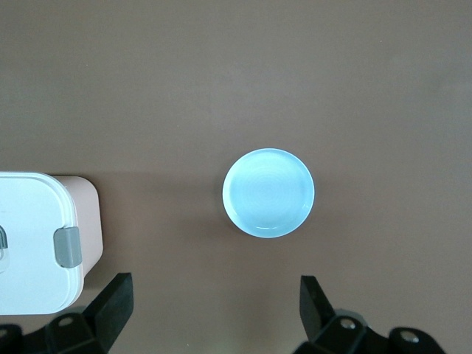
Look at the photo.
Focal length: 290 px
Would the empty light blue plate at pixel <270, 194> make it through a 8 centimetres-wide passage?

Nope

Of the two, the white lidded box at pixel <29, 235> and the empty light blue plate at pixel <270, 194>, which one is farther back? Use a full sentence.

Of the white lidded box at pixel <29, 235> and the empty light blue plate at pixel <270, 194>, the one farther from the camera is the empty light blue plate.

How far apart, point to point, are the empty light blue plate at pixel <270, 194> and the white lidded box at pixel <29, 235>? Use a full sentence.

In the real scene, the empty light blue plate at pixel <270, 194> and the white lidded box at pixel <29, 235> are separated by 42.5 centimetres, point to point.

